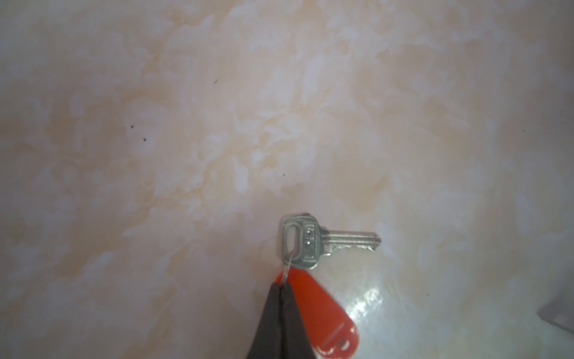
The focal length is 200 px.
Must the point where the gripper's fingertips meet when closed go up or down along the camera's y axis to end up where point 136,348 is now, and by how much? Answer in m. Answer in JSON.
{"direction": "down", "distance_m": 0.023}

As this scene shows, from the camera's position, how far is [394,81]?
0.118 metres

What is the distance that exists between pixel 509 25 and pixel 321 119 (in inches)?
5.41

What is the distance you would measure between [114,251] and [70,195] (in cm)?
3.4

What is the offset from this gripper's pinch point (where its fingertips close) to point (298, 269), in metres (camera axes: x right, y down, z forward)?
(0.011, -0.008, 0.007)

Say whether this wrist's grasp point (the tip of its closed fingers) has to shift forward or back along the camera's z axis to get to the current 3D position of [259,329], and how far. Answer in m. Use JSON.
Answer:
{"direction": "back", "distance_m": 0.027}

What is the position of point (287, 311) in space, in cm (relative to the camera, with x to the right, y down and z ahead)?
(0.3, 4.5, 7.4)

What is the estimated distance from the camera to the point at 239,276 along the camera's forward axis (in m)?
0.100

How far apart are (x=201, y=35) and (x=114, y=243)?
0.366 ft

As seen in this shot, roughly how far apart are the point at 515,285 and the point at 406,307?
2.54 inches

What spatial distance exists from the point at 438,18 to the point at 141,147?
7.42 inches

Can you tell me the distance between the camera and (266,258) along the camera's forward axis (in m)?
0.102

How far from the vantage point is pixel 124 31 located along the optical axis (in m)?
0.110

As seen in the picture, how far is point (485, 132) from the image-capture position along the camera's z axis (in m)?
0.119

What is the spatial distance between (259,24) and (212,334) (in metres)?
0.156

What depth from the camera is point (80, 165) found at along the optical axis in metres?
0.101

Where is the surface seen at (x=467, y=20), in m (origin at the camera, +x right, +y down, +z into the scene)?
(0.118, -0.093, 0.126)

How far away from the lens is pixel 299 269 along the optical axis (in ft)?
0.332

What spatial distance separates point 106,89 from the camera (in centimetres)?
10.6

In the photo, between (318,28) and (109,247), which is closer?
(109,247)

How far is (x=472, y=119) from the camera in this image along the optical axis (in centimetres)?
11.9

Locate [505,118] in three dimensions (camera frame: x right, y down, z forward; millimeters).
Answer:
(137, -34, 121)

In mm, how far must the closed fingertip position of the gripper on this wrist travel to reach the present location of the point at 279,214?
35
